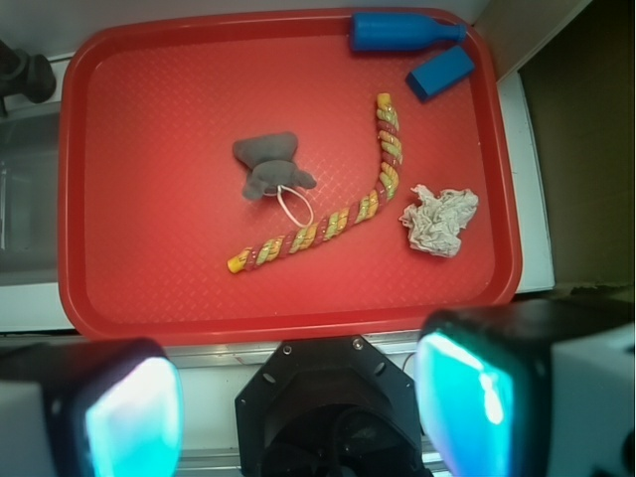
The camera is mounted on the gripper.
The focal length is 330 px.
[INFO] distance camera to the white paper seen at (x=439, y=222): 27 centimetres
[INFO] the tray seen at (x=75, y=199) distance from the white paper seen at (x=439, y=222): 32 centimetres
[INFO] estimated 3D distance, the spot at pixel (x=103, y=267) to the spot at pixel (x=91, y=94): 17 centimetres
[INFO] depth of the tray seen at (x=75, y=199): 28 centimetres
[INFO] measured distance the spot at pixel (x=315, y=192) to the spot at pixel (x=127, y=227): 17 centimetres
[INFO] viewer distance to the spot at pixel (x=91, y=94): 30 centimetres
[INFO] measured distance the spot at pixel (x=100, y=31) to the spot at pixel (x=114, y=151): 12 centimetres
